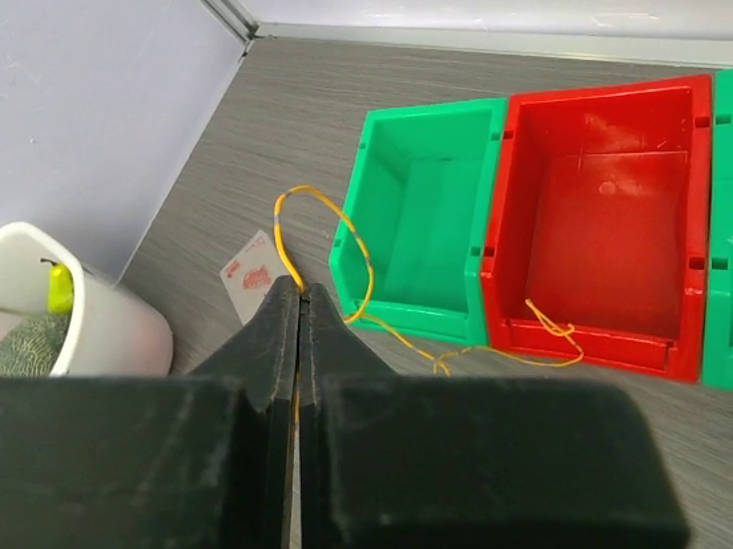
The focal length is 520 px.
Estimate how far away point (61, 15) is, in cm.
60.9
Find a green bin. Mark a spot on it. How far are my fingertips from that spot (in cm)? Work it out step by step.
Where the fingertips would meet: at (299, 292), depth ≈ 14.9 cm
Green bin: at (418, 200), depth ≈ 47.9 cm
Ahead = object depth - fingertip depth = 47.9 - 14.9 = 33.0 cm
Right of the fingertips ≈ 10.3 cm
Down from the fingertips ≈ -4.5 cm
Straight-line distance = √(ahead² + right² + down²) = √(33.0² + 10.3² + (-4.5)²) = 34.9 cm
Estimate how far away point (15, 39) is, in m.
0.58
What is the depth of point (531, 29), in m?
0.49
